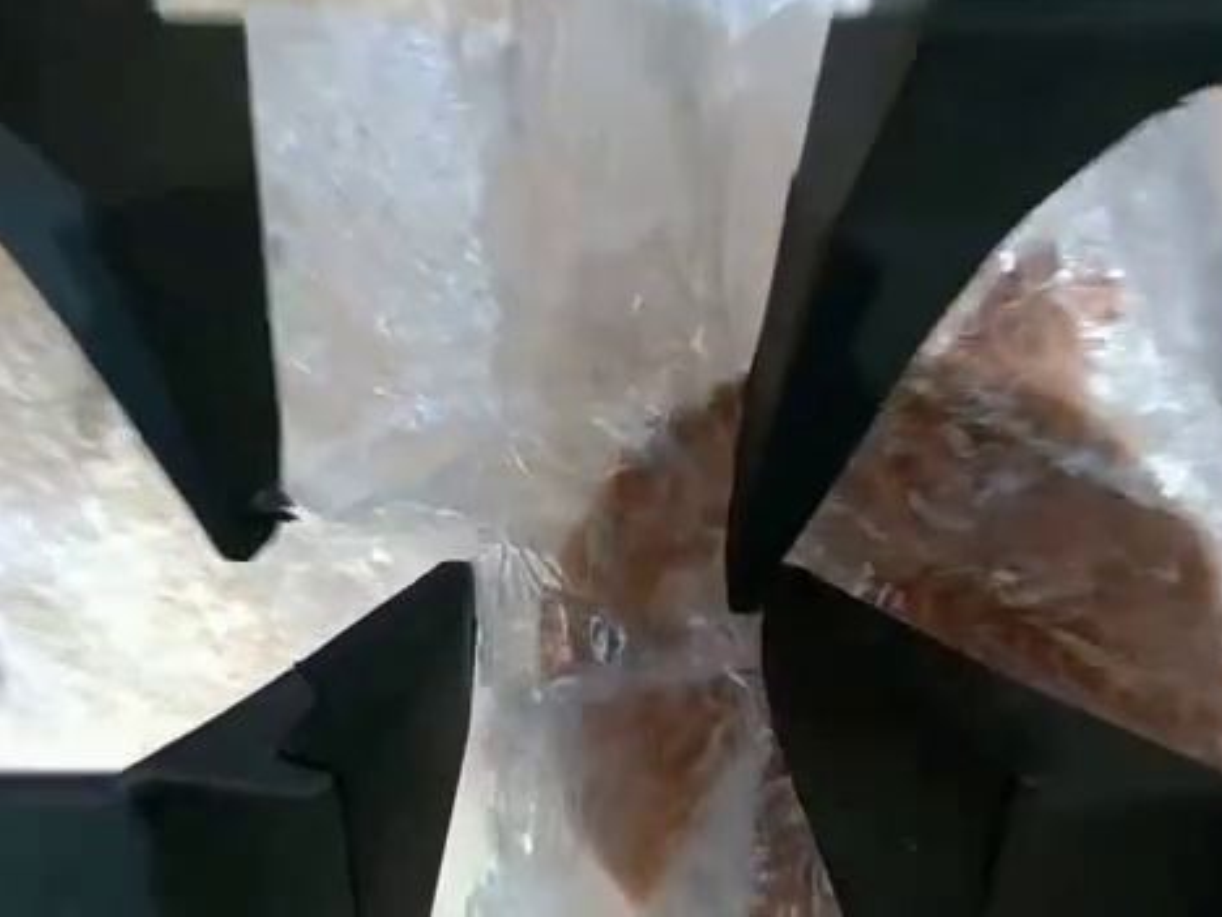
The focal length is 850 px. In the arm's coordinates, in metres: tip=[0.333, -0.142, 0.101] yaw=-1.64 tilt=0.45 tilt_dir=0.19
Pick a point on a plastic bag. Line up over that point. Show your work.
Plastic bag: pixel (526, 168)
Spot straight below the gripper: (640, 564)
Error right in the picture ≈ -0.028 m
Error up in the picture ≈ 0.103 m
Picture right, in the arm's axes = (cos(yaw), sin(yaw)) = (cos(-1.64), sin(-1.64)) = (-0.069, -0.998)
Picture up, in the arm's axes = (-sin(yaw), cos(yaw)) = (0.998, -0.069)
Move = error right × picture right + error up × picture up = -0.028 × (-0.069, -0.998) + 0.103 × (0.998, -0.069) = (0.105, 0.021) m
Goal = tip + move = (0.333, -0.142) + (0.105, 0.021) = (0.438, -0.121) m
Distance to move = √(0.105² + 0.021²) = 0.107 m
Already lined up (within 0.02 m)? 0.107 ≥ 0.02, so no
